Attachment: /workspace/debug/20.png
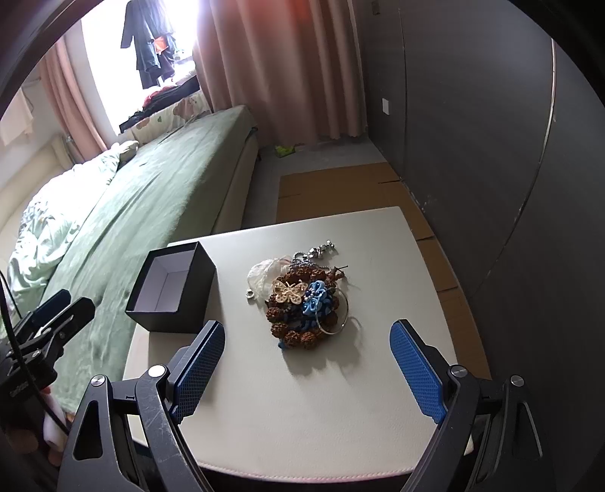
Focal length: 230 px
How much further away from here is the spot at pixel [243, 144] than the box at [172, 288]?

About 78.1 cm further away.

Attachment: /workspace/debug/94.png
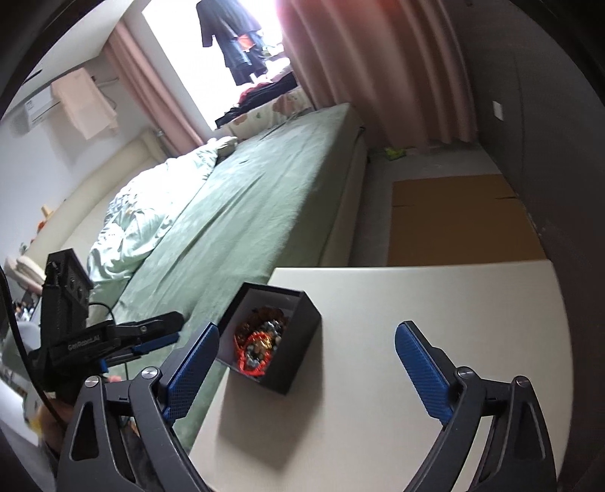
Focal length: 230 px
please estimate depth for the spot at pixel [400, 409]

Its depth is about 17.9 cm.

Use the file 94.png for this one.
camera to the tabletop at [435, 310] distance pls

23.2 cm.

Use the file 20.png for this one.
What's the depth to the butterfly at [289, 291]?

That's 27.5 cm.

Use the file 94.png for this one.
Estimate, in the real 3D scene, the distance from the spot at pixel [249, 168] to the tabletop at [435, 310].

It's about 95.0 cm.

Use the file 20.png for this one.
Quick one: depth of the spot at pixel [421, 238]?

Close to 89.3 cm.

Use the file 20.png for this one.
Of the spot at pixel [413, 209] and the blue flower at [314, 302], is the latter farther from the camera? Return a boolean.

false

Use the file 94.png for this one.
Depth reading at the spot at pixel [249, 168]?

It's 95.9 cm away.

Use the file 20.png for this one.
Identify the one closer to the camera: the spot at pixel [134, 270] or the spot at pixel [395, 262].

the spot at pixel [395, 262]

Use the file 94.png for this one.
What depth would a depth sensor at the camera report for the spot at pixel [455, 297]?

It's roughly 22.9 cm from the lens.

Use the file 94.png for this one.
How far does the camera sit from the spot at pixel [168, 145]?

184.3 cm or so.

